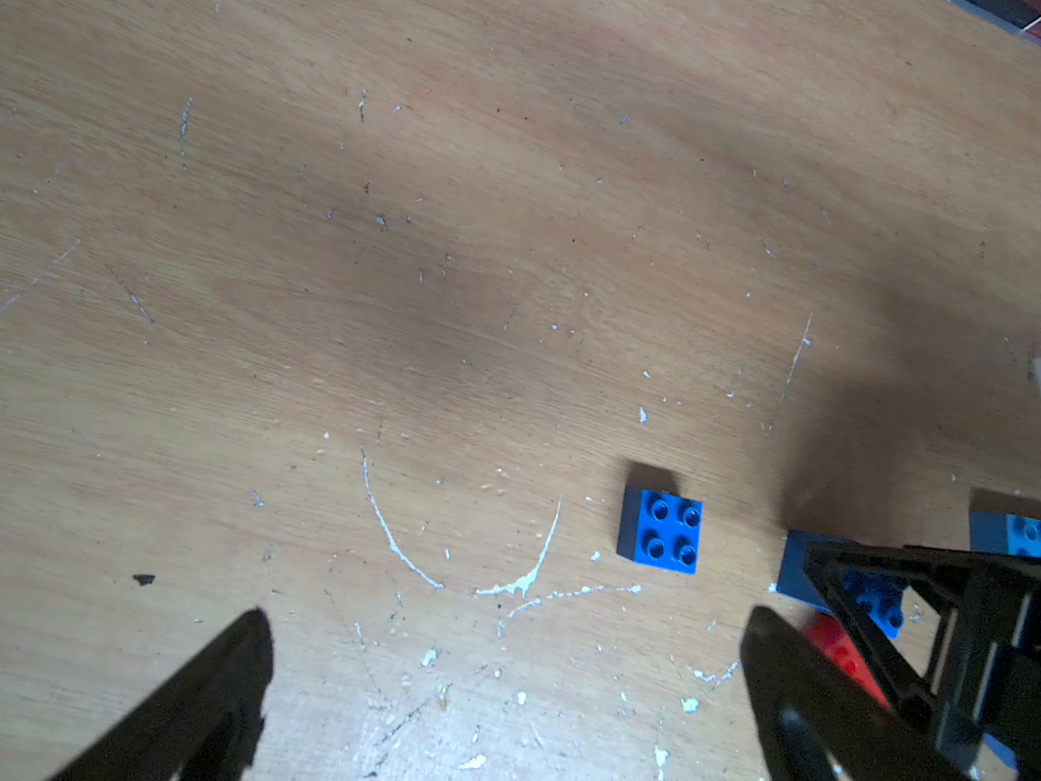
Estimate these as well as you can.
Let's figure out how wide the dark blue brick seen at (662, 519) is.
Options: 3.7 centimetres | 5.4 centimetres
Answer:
3.7 centimetres
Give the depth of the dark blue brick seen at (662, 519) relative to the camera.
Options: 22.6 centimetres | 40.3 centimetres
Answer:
22.6 centimetres
